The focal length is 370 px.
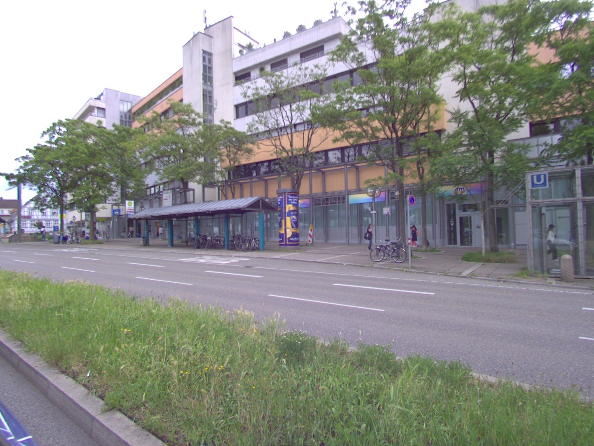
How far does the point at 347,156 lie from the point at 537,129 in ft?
52.9

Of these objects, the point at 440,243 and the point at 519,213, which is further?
the point at 440,243

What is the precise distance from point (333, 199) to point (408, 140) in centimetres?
1352

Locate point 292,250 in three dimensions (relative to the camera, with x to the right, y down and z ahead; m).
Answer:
(-0.29, 1.79, 25.01)

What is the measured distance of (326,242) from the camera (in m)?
33.5

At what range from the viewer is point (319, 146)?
3418cm

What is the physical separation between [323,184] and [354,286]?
2317 cm

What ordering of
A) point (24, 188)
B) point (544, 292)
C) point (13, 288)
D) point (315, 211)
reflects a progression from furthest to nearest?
point (24, 188) > point (315, 211) > point (544, 292) > point (13, 288)

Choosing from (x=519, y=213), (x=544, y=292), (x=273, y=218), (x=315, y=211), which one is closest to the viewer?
(x=544, y=292)

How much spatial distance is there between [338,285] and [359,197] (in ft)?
62.1

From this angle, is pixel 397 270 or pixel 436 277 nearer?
pixel 436 277

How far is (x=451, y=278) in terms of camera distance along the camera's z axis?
1311 centimetres

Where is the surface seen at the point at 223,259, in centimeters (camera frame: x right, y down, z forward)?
(-436, 211, 2199)

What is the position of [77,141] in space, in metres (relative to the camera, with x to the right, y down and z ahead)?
(-21.76, -7.86, 36.10)

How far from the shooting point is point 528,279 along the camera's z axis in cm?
1187

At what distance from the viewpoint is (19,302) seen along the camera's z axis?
587cm

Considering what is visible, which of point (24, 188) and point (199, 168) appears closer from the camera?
point (199, 168)

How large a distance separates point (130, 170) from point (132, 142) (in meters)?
4.19

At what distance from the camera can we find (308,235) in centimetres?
3477

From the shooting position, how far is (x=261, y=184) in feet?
124

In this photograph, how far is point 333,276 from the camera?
13.9 m

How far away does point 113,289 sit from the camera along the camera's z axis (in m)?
9.64

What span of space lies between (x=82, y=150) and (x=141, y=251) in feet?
42.1
